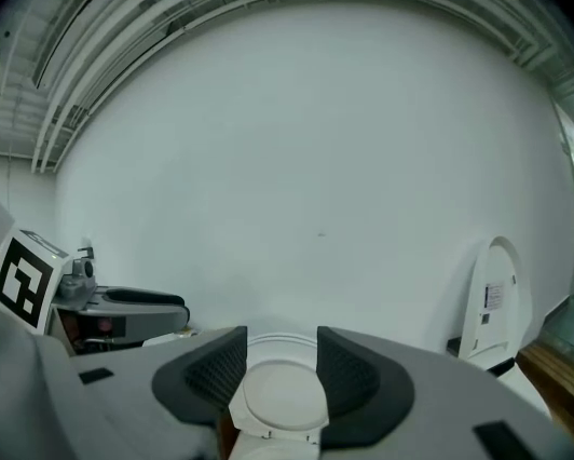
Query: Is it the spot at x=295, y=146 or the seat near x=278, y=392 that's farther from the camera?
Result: spot at x=295, y=146
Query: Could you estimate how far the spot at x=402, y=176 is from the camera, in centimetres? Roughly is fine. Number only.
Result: 50
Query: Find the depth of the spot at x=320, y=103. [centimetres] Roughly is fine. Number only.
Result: 54
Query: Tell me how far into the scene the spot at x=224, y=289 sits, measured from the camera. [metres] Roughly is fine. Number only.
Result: 0.59
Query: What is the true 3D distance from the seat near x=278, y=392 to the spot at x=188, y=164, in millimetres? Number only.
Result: 894
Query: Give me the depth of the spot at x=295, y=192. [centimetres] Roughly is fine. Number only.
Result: 56
